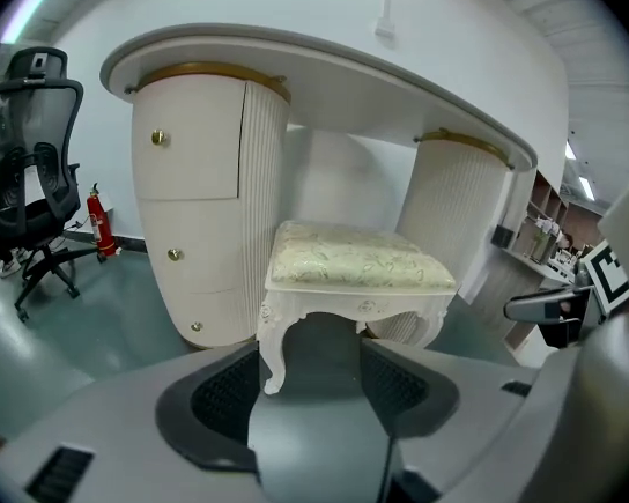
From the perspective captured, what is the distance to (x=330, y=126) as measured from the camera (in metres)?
0.567

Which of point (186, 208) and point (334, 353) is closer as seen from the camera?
point (186, 208)

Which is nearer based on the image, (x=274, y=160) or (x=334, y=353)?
(x=274, y=160)

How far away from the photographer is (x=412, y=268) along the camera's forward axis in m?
0.268

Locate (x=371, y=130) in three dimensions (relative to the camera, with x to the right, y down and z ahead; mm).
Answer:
(195, -414, 514)

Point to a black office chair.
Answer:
[32, 184]

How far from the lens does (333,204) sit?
76.5cm

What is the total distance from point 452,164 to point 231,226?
0.532 m

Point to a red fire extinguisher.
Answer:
(98,221)

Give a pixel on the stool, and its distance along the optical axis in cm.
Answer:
(355,268), 24.2 cm

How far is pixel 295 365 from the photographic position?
1.591 ft

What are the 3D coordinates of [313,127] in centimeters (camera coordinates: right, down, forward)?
(-0.1, -49.7, 62.0)

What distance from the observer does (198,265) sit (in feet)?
1.055

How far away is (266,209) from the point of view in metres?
0.385

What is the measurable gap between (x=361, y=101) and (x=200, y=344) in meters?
0.745

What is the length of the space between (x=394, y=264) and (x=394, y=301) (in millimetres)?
62

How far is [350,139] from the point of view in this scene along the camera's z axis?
2.143 ft

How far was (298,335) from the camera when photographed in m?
0.591

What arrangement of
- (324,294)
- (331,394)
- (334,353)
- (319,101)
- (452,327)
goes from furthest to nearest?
1. (452,327)
2. (334,353)
3. (331,394)
4. (319,101)
5. (324,294)

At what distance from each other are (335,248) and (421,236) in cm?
31.0
